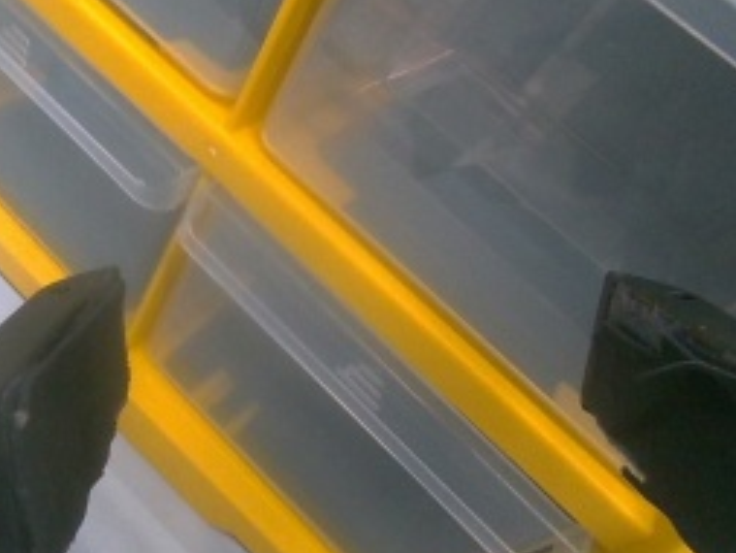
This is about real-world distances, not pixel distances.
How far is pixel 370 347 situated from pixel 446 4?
0.071m

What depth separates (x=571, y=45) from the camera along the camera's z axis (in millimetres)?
104

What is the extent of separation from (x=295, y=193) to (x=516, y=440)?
70 mm

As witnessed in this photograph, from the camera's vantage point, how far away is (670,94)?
0.101 meters

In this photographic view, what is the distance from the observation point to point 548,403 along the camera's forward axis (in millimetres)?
134

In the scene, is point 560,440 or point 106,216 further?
point 106,216

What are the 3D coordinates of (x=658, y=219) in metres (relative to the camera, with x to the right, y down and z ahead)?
(0.047, -0.009, 0.110)

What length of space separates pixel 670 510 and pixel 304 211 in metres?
0.087

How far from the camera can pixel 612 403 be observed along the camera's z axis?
0.093 m

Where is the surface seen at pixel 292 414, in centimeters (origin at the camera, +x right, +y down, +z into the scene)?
(-2.1, 3.9, 17.6)

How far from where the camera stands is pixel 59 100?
151 millimetres

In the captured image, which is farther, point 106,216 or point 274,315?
point 106,216

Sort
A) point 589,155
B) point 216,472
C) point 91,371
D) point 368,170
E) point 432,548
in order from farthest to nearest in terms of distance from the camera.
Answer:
point 216,472 → point 432,548 → point 368,170 → point 589,155 → point 91,371

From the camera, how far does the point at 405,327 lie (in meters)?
0.137

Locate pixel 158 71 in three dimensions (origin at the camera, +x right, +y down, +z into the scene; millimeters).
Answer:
(-48, -47, 141)

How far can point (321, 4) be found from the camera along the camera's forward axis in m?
0.121

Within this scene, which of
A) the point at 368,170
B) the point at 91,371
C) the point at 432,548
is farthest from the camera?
the point at 432,548

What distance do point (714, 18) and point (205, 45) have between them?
0.097 metres

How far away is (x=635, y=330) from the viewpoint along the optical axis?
88 mm

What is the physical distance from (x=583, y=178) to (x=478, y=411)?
53mm

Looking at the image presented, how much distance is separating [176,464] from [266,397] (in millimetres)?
45

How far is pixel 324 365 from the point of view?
5.72 inches
